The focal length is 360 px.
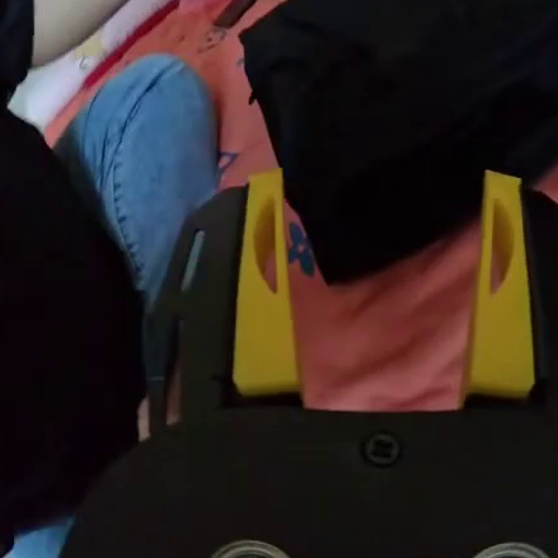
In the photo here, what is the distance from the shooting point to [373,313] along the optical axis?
240 millimetres

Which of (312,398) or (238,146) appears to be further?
(238,146)

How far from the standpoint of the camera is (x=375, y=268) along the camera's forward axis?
242 millimetres

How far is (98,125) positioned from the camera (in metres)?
0.37

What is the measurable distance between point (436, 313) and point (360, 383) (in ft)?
0.22

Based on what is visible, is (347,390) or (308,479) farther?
(347,390)

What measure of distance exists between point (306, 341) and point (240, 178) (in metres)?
0.20

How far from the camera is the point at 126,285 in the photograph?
36.9cm

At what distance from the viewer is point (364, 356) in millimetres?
237

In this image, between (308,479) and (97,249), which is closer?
(308,479)

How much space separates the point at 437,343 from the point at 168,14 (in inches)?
45.01

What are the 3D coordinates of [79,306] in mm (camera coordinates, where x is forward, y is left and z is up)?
(301, 174, -33)

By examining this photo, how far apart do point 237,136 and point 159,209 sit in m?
0.13

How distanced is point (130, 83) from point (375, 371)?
0.39 meters

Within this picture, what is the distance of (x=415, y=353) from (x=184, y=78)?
1.276 feet

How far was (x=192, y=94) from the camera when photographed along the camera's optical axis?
1.292ft

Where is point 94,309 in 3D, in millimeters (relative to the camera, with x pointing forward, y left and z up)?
(316, 166, -35)

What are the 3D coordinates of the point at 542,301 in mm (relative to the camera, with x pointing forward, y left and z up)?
(66, -56, -9)

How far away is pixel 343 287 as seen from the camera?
0.853 feet

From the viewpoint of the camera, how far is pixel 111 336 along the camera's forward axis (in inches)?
12.74

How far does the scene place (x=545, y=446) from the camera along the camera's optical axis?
45 mm

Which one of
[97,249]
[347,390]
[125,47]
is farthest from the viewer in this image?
[125,47]

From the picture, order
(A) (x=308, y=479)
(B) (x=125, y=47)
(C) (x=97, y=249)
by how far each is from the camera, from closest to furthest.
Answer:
1. (A) (x=308, y=479)
2. (C) (x=97, y=249)
3. (B) (x=125, y=47)
